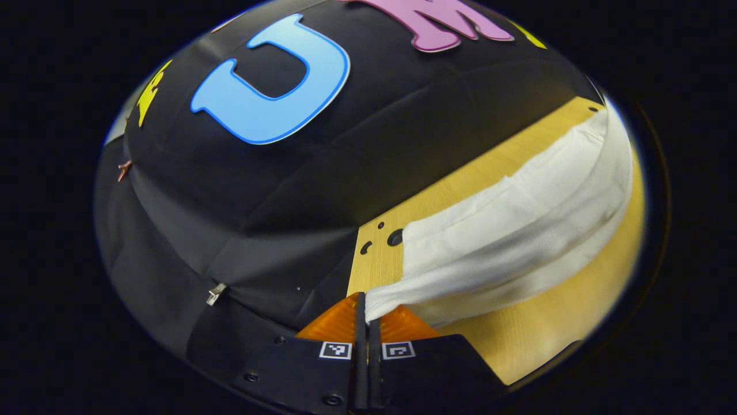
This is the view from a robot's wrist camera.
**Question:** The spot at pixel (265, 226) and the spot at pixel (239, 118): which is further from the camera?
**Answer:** The spot at pixel (265, 226)

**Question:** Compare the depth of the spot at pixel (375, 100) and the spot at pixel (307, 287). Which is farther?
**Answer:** The spot at pixel (307, 287)

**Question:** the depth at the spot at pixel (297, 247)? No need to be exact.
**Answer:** About 0.55 metres

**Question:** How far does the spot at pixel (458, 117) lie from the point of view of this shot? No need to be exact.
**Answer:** About 0.30 metres

